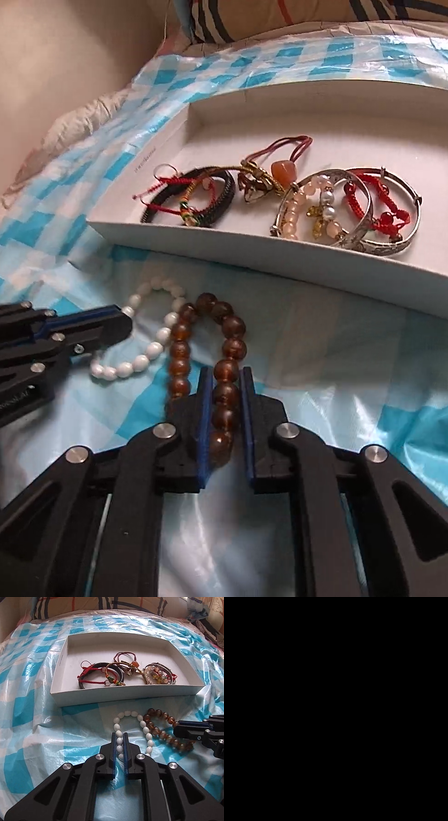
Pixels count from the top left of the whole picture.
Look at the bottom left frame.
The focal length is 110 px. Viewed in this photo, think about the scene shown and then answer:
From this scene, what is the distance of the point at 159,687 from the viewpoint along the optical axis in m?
0.14

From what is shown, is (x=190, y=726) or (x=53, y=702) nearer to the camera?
(x=190, y=726)

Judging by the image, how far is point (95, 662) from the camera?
0.20m

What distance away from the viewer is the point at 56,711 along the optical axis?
0.14 m

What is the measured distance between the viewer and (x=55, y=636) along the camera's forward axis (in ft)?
0.99

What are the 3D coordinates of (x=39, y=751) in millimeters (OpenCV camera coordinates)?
(-77, 44, 85)

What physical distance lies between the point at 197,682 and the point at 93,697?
0.760 feet

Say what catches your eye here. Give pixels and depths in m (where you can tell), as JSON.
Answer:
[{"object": "white box", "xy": [123, 697], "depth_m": 0.153}, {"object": "white bead bracelet", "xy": [132, 733]}]

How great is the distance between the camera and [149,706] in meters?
0.16

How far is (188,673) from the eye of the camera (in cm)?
20.5

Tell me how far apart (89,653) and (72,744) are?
0.20 meters

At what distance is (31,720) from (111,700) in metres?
0.13

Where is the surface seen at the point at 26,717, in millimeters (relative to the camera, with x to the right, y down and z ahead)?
(-135, 13, 127)

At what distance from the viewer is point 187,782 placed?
0.04 m

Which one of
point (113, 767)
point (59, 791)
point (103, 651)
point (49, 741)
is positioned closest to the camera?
point (59, 791)

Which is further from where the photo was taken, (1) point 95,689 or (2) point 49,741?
(1) point 95,689

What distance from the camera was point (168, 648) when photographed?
254 mm
